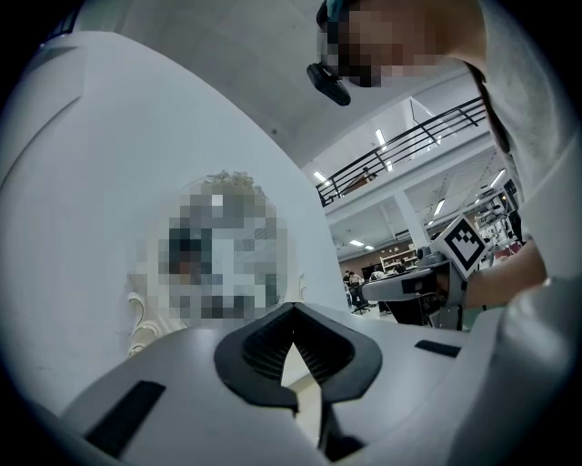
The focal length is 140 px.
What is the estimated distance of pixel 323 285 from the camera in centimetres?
76.0

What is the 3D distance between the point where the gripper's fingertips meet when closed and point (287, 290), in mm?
468

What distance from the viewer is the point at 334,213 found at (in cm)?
314.1

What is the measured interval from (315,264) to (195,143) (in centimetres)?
84.8

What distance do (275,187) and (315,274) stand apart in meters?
0.542

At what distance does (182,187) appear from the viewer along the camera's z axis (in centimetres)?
37.0

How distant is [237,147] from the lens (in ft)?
2.165

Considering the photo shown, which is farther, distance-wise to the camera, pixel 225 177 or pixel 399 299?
pixel 225 177

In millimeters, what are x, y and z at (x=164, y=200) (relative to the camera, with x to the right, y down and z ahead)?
(-379, -102, 319)

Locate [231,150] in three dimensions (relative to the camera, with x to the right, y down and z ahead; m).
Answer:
(-0.305, -0.433, 0.610)

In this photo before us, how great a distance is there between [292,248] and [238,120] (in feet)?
3.236

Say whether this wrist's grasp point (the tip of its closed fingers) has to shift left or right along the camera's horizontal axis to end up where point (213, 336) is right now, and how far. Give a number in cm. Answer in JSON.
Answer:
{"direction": "left", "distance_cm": 4.8}

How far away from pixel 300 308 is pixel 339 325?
0.109ft

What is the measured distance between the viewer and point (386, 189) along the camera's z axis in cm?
234.8

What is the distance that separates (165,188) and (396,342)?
56.4 centimetres

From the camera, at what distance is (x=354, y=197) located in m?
2.764

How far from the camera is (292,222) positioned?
751mm

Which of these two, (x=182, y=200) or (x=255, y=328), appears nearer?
(x=255, y=328)

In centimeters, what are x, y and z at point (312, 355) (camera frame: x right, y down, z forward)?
(1.5, 8.2, 7.5)

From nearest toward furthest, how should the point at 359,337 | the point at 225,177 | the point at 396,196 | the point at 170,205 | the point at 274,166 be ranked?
the point at 359,337
the point at 170,205
the point at 225,177
the point at 274,166
the point at 396,196

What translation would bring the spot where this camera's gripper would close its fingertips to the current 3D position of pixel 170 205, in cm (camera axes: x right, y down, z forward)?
(-36.6, -14.1, 21.8)

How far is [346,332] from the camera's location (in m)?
0.058

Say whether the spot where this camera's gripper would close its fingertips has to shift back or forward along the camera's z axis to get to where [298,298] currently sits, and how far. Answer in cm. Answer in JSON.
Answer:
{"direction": "forward", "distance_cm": 44.1}

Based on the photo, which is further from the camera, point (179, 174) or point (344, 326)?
point (179, 174)

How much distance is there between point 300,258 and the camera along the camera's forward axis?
67.4 cm

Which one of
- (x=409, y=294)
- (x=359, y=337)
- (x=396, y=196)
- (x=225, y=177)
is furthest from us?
(x=396, y=196)

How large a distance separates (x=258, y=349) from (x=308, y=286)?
0.615 meters
